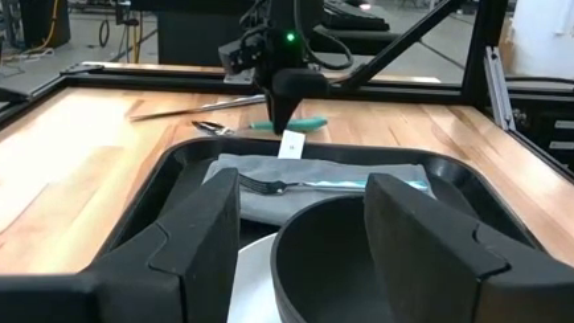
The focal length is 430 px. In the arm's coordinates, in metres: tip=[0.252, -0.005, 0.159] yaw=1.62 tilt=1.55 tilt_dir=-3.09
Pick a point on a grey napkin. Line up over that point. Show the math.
Grey napkin: at (265, 208)
Where the gripper would land: below the image
Offset right in the image: about -0.003 m
Offset up in the image: about 0.259 m
Image right, in the arm's axes = (cos(yaw), sin(yaw)) = (cos(1.62), sin(1.62)) = (-0.049, 0.999)
Image up, in the arm's axes = (-sin(yaw), cos(yaw)) = (-0.999, -0.049)
Move = offset right * image right + offset up * image up = -0.003 * (-0.049, 0.999) + 0.259 * (-0.999, -0.049) = (-0.259, -0.016) m
Goal = tip + move = (0.252, -0.005) + (-0.259, -0.016) = (-0.007, -0.021) m
Distance to move = sqrt((-0.259)^2 + (-0.016)^2) = 0.259 m
Lined up to begin with (within 0.02 m)? 0.259 >= 0.02, so no
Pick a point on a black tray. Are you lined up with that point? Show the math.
Black tray: at (462, 188)
Where the gripper would land: below the image
Offset right in the image: about 0.225 m
Offset up in the image: about 0.331 m
Image right, in the arm's axes = (cos(yaw), sin(yaw)) = (cos(1.62), sin(1.62)) = (-0.049, 0.999)
Image up, in the arm's axes = (-sin(yaw), cos(yaw)) = (-0.999, -0.049)
Move = offset right * image right + offset up * image up = 0.225 * (-0.049, 0.999) + 0.331 * (-0.999, -0.049) = (-0.342, 0.209) m
Goal = tip + move = (0.252, -0.005) + (-0.342, 0.209) = (-0.090, 0.204) m
Distance to move = sqrt((-0.342)^2 + 0.209^2) = 0.401 m
Lined up (within 0.02 m)? 0.401 >= 0.02, so no
